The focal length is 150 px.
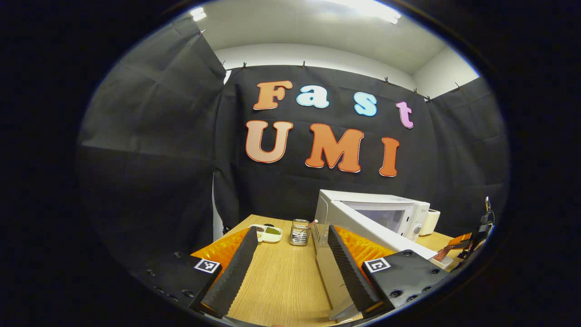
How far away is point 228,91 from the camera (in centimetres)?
97.4

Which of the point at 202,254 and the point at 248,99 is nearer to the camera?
the point at 202,254

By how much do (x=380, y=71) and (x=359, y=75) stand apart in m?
0.366

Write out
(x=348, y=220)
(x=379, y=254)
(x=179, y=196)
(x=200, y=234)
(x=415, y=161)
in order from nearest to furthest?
(x=379, y=254) < (x=348, y=220) < (x=179, y=196) < (x=200, y=234) < (x=415, y=161)

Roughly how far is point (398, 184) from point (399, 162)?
18.2cm

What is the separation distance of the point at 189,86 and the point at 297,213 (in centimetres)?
115.1

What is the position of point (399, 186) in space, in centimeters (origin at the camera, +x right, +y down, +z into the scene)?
(80.9, 17.4, 84.0)

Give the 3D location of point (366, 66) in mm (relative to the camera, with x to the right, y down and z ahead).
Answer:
(769, -1128, 964)

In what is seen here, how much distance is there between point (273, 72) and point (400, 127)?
115.8 centimetres

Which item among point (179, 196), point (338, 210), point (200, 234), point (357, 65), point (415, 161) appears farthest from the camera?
point (357, 65)

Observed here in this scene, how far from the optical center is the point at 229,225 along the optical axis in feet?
3.132

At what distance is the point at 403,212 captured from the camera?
1.227ft

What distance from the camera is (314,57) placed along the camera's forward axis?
998 mm

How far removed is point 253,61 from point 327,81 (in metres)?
0.770

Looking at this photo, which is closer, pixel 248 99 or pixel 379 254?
pixel 379 254

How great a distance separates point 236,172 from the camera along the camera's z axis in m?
0.965

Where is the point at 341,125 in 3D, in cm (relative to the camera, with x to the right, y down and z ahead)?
(34.7, -31.1, 90.7)

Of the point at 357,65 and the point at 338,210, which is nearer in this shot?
the point at 338,210

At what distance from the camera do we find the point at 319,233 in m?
0.469

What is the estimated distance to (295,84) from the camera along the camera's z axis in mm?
966

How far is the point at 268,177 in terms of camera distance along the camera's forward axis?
36.35 inches

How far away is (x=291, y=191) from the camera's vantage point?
0.911 metres

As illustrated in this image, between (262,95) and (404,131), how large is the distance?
116.3 cm
